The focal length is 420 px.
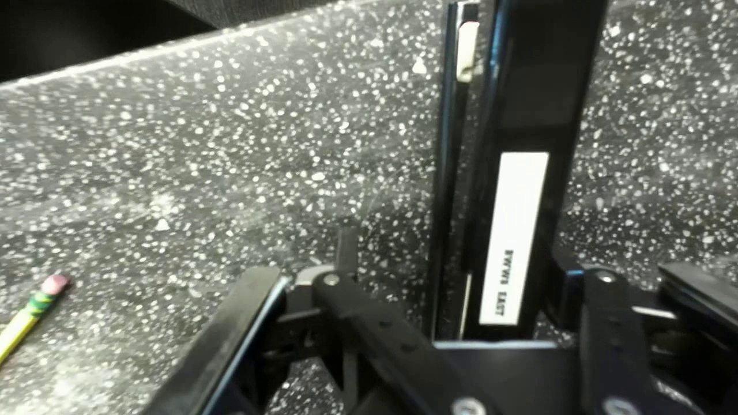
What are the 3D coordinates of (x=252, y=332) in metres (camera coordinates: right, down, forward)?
(-0.028, 0.030, 0.101)

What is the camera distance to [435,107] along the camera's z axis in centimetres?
18.0

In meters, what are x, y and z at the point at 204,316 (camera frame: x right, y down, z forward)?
(-0.039, 0.025, 0.099)

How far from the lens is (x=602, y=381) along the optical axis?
74 mm

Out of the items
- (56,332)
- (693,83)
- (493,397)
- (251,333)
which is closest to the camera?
(493,397)

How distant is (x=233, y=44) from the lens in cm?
17.2

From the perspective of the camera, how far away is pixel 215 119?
17.9 cm

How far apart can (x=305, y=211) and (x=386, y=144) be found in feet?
0.15

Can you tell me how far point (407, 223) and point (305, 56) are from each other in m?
0.08

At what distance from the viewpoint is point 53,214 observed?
0.606 ft

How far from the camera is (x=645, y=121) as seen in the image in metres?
0.17

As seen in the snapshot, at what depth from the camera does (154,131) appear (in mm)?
179

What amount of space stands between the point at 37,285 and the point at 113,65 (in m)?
0.11

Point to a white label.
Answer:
[514,237]

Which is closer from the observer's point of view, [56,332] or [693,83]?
[693,83]

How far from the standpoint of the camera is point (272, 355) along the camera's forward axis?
11.4cm

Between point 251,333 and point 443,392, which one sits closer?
point 443,392

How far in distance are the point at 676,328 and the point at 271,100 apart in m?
0.15
